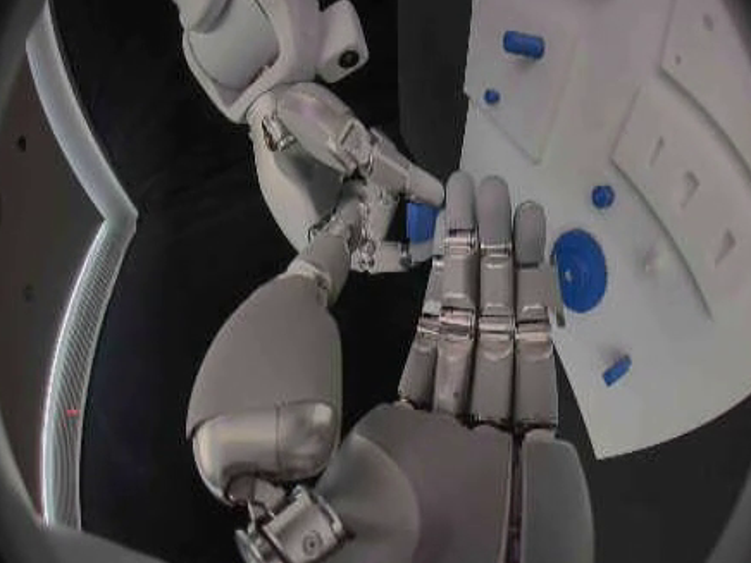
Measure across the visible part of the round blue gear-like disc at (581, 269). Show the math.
Physical size ≈ 6.0 cm
Edge pixels: (574, 229), (589, 310)
Size in pixels = √((589 - 574)² + (310 - 229)²) = 82 px
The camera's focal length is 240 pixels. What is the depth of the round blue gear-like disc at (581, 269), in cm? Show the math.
Distance = focal length · physical size / size in pixels = 240 · 6.0 / 82 = 17.6 cm
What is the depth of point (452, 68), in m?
0.335
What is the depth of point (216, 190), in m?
1.126
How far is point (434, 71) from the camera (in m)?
0.402
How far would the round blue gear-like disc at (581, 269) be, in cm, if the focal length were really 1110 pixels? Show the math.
Distance = focal length · physical size / size in pixels = 1110 · 6.0 / 82 = 81.2 cm
